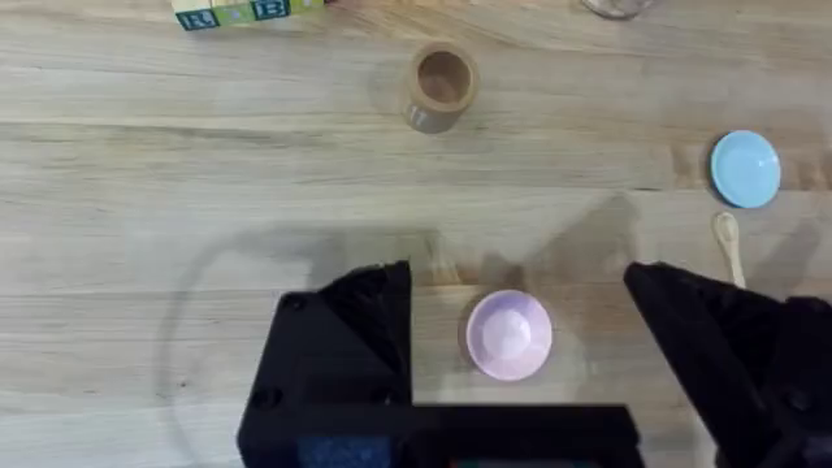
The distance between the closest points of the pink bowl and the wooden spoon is 200 mm.
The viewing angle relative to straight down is 11°.
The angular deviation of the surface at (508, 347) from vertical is 88°.
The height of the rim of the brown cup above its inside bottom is 44 mm.
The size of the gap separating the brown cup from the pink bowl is 150 mm.
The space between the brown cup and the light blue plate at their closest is 261 mm.
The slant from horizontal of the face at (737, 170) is 1°.
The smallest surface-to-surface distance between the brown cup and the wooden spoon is 283 mm.
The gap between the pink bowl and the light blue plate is 221 mm.
